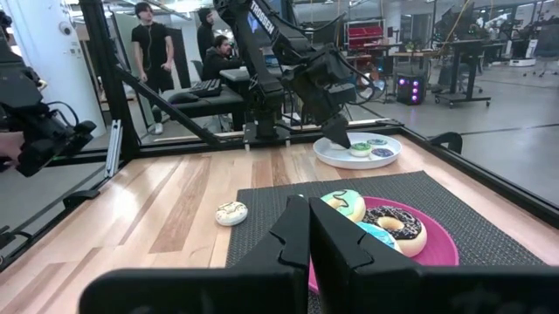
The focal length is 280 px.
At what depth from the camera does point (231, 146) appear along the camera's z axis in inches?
29.71

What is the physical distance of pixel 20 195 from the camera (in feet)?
1.928

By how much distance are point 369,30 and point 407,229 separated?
12.323 ft

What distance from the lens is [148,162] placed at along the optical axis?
2.332ft

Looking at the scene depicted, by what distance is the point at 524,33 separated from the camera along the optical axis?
11.658 feet

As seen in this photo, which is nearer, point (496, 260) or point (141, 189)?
point (496, 260)

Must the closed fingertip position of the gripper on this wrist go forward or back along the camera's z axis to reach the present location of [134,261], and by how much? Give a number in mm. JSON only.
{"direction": "forward", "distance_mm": 256}

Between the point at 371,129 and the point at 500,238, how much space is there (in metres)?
0.484

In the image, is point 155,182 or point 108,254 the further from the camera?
point 155,182

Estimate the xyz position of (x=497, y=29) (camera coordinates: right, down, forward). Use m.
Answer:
(2.718, -1.636, 3.544)

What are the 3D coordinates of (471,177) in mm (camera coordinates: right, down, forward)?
(339, 33, 504)

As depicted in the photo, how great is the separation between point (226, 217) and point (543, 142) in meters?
3.289

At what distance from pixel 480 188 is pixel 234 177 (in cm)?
44.3

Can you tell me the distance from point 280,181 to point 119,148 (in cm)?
41.7

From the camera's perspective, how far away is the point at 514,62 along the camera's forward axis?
3730 millimetres

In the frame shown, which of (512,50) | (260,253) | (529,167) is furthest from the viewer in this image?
(512,50)

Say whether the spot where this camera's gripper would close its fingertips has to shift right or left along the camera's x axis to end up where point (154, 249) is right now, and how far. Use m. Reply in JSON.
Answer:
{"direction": "left", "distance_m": 0.183}

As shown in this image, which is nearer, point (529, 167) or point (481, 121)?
point (529, 167)

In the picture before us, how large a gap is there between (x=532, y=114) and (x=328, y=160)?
3.787 m

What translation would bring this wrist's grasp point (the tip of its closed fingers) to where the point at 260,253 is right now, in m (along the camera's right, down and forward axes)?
(-0.015, 0.003, -0.044)

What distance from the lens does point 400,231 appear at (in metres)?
0.328

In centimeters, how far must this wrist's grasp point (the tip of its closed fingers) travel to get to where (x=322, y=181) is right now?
43.2

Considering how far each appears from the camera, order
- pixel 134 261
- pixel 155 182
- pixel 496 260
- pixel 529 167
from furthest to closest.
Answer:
1. pixel 529 167
2. pixel 155 182
3. pixel 134 261
4. pixel 496 260

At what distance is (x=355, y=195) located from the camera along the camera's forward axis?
0.364 m

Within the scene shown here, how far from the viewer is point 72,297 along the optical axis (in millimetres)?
315

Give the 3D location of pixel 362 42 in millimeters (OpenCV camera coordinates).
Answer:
(1022, -1477, 3582)

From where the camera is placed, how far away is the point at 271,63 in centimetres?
72.9
